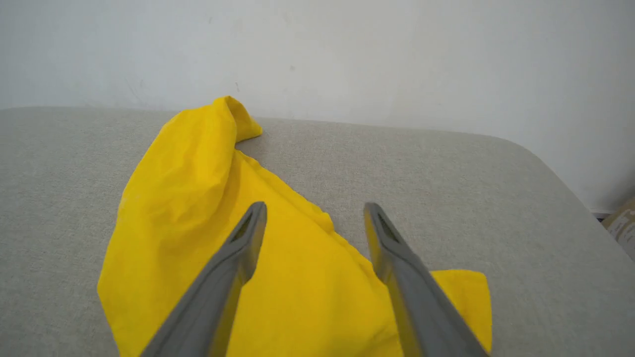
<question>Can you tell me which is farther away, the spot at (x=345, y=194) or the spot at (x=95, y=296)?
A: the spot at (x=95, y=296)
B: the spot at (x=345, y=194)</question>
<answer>B</answer>
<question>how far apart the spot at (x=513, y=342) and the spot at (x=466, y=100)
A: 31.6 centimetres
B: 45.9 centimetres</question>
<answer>B</answer>
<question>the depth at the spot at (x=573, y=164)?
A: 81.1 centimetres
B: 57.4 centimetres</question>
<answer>B</answer>
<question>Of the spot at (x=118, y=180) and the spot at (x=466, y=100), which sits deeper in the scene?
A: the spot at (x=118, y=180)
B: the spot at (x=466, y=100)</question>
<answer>B</answer>
